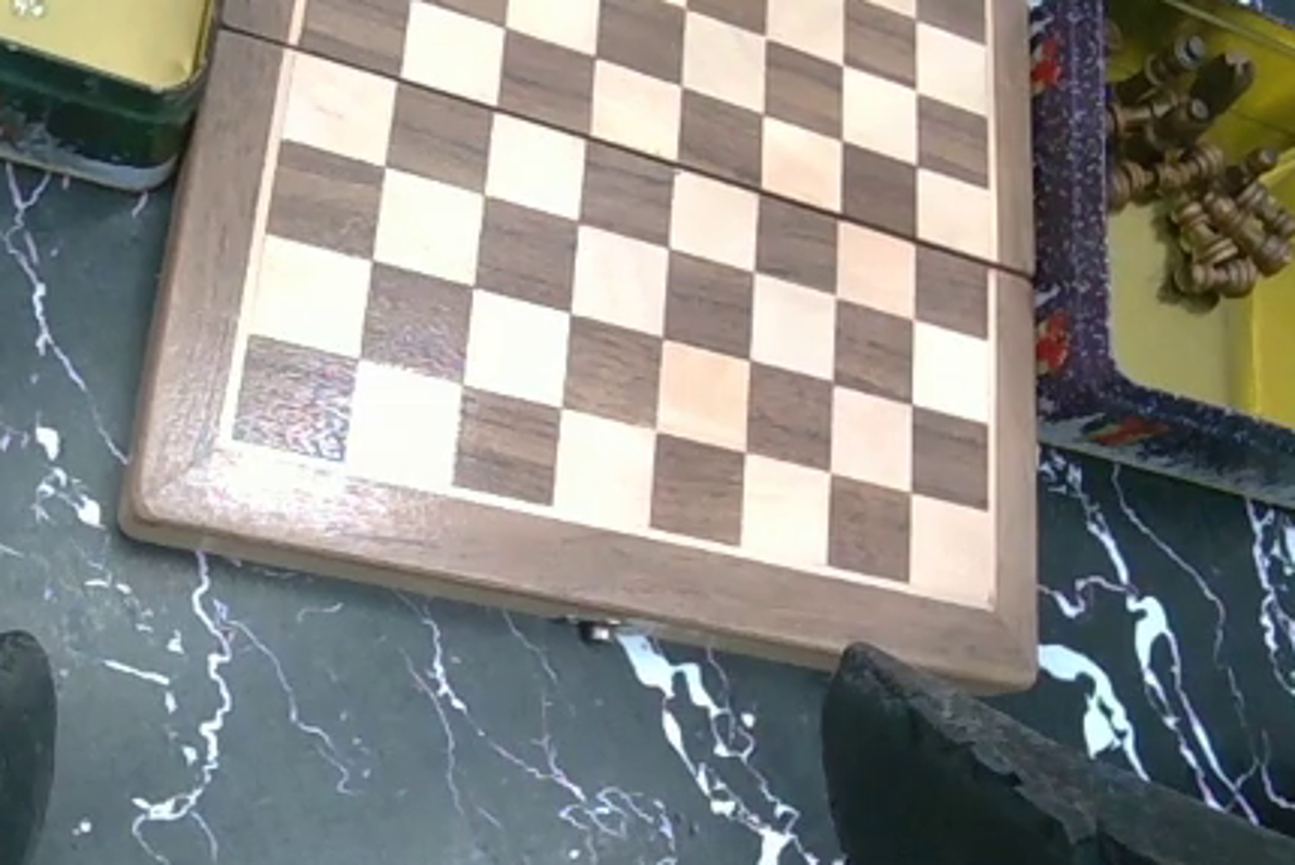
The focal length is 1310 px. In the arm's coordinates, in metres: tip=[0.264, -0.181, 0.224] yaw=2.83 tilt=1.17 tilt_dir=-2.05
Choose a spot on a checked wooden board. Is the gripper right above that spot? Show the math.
Checked wooden board: pixel (588, 333)
Spot straight below the gripper: (154, 776)
Offset right in the image ≈ 0.115 m
Offset up in the image ≈ 0.129 m
Image right, in the arm's axes = (cos(yaw), sin(yaw)) = (cos(2.83), sin(2.83)) = (-0.952, 0.307)
Image up, in the arm's axes = (-sin(yaw), cos(yaw)) = (-0.307, -0.952)
Move = offset right · image right + offset up · image up = 0.115 · (-0.952, 0.307) + 0.129 · (-0.307, -0.952) = (-0.149, -0.088) m
Target = tip + move = (0.264, -0.181) + (-0.149, -0.088) = (0.115, -0.269) m
Distance to move = √((-0.149)² + (-0.088)²) = 0.173 m
Lined up (within 0.02 m)? 0.173 ≥ 0.02, so no
